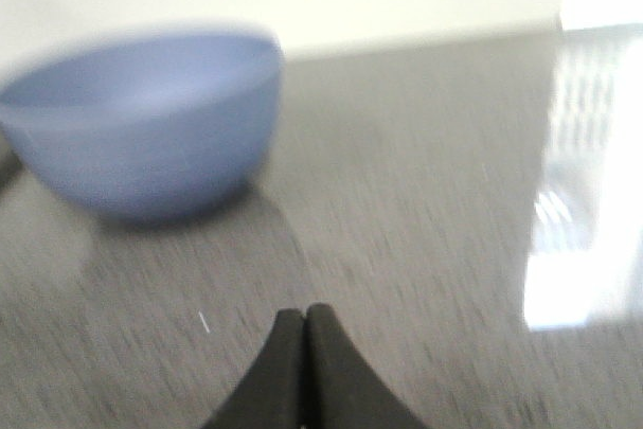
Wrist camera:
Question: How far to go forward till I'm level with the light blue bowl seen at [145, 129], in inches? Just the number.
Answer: 4

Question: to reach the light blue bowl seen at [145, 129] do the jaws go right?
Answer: no

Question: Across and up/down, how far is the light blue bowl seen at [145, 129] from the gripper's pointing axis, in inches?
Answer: 3 left, 1 up

